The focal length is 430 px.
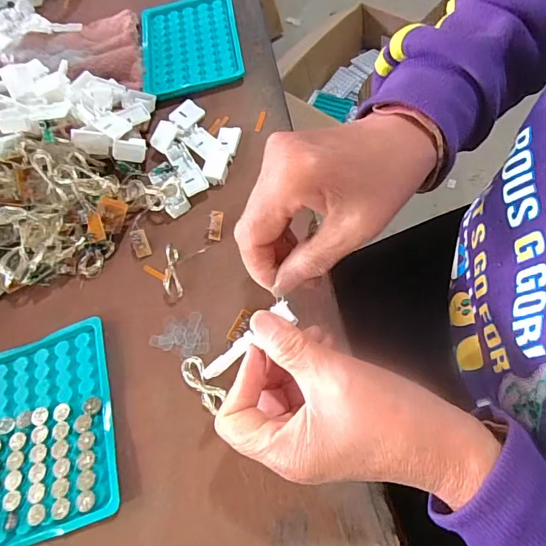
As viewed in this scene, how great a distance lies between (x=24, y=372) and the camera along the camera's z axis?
0.345 meters

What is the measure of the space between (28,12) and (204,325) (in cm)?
44.9

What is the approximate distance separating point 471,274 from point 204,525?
0.227 m

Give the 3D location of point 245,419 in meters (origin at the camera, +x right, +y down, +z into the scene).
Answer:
(-0.012, 0.070, 0.216)

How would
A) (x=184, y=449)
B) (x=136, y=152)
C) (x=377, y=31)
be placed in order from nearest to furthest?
(x=184, y=449), (x=136, y=152), (x=377, y=31)

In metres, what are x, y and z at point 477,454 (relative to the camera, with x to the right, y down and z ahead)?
(0.092, 0.081, 0.187)

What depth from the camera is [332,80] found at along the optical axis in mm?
1249

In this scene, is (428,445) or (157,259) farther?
(157,259)

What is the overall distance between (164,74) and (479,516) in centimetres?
42.7

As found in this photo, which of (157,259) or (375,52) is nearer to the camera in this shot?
(157,259)

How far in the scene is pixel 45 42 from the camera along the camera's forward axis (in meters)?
0.475

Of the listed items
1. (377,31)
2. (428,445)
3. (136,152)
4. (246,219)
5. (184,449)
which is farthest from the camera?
(377,31)

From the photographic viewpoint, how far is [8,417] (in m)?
0.332

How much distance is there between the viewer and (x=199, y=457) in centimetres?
29.0

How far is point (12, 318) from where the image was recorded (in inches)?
14.68

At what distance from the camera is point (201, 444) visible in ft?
0.959

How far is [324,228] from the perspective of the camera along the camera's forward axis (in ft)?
0.706

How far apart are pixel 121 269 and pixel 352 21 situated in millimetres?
1169

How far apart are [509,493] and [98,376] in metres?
0.267

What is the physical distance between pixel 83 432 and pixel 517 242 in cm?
29.5

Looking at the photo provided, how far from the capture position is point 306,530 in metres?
0.256

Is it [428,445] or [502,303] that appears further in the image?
[502,303]

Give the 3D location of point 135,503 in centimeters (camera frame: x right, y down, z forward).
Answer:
(-8.2, 14.2, 29.1)
